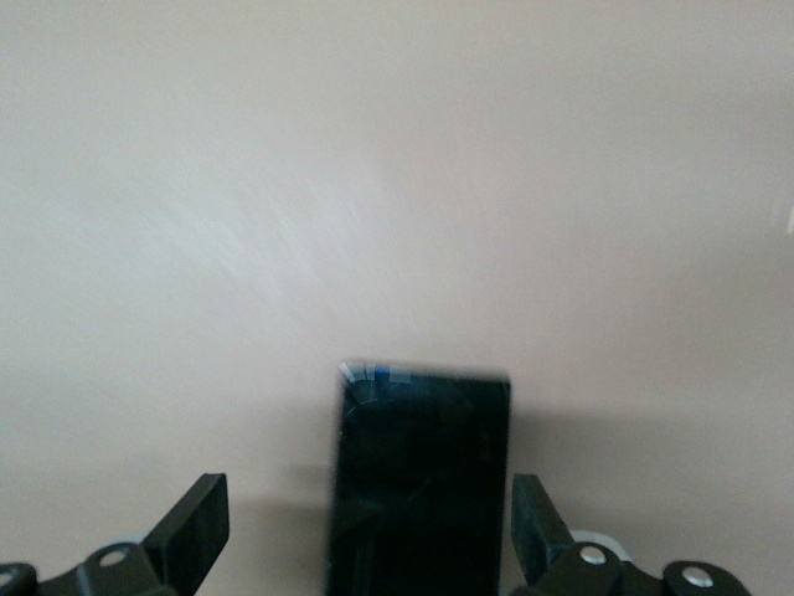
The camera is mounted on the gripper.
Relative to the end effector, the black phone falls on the right.
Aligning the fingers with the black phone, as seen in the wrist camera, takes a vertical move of 0.008 m down.
